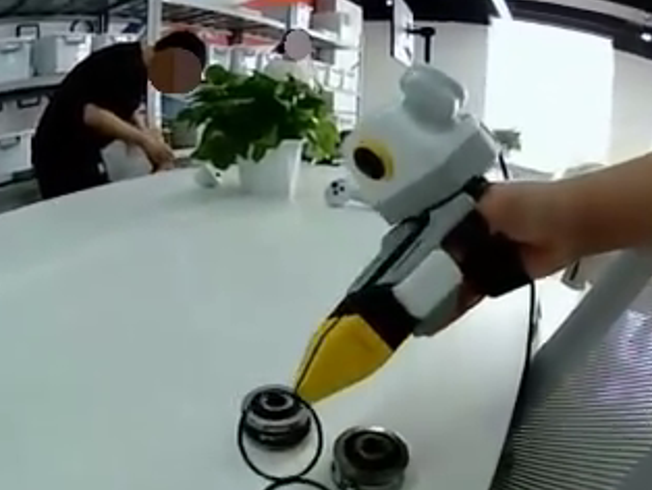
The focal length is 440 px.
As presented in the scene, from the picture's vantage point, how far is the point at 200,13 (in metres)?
2.90

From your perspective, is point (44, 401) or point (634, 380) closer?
point (634, 380)

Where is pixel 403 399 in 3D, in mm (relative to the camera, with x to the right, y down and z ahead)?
(56, 107, 292)

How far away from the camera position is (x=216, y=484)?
205mm

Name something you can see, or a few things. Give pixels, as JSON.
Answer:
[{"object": "thin black rubber ring", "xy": [277, 447]}]

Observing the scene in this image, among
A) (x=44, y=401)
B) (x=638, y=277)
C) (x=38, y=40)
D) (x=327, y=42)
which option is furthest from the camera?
(x=327, y=42)

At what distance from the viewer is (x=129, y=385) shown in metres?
0.29

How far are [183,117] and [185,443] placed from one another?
0.83 metres

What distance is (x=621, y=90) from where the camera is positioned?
4.39 m

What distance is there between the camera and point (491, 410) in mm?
282

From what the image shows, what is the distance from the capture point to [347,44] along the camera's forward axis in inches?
181.75

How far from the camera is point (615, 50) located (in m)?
4.33

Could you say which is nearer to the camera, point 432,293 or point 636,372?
point 432,293

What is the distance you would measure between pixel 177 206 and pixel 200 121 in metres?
0.20

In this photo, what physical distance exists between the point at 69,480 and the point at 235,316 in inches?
8.96

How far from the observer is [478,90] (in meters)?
5.28

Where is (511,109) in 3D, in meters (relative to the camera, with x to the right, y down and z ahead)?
(2.335, -1.844, 5.106)

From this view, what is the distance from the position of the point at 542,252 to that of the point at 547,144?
5.56 meters
